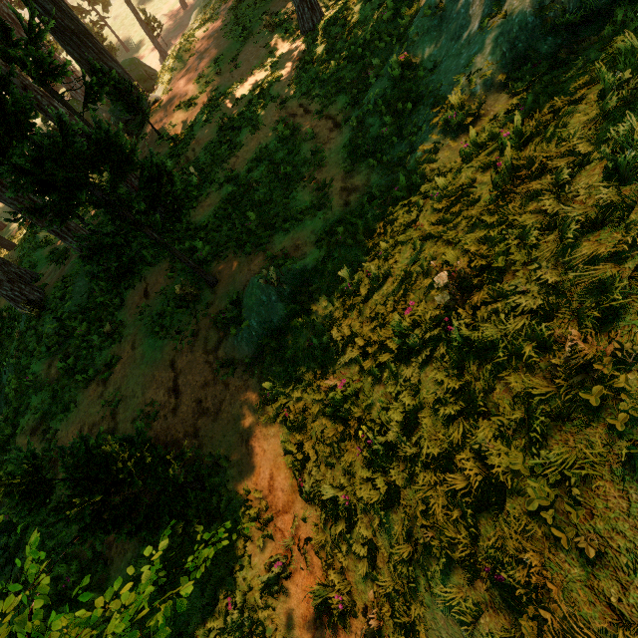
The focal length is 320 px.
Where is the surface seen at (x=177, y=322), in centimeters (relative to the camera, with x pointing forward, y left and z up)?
(939, 415, -10)

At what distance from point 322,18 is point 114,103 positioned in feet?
35.6

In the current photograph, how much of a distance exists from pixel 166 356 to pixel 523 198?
882 centimetres

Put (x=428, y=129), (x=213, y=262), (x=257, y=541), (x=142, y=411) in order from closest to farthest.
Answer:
(x=257, y=541)
(x=428, y=129)
(x=142, y=411)
(x=213, y=262)

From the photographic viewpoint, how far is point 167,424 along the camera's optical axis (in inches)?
311

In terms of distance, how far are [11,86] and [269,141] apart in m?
7.84

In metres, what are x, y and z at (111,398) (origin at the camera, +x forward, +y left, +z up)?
(9.10, 5.93, -2.26)

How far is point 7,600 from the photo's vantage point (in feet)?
6.42

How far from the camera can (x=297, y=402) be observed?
658 cm

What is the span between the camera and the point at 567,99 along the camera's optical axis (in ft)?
13.7

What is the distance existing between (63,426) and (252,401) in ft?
21.2

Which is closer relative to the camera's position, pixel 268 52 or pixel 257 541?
pixel 257 541

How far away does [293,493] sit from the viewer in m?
5.91

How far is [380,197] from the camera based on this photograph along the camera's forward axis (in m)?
7.14

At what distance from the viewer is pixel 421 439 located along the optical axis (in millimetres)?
3869

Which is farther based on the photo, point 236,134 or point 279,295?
point 236,134

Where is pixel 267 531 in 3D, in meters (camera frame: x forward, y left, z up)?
(5.73, 0.92, -3.83)

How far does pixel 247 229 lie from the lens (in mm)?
9961

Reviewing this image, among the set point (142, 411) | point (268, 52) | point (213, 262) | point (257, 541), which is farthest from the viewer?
point (268, 52)

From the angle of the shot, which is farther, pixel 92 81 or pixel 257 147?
pixel 92 81

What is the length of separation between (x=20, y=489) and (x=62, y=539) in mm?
5315

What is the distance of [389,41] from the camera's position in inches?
396

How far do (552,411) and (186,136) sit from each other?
1875cm
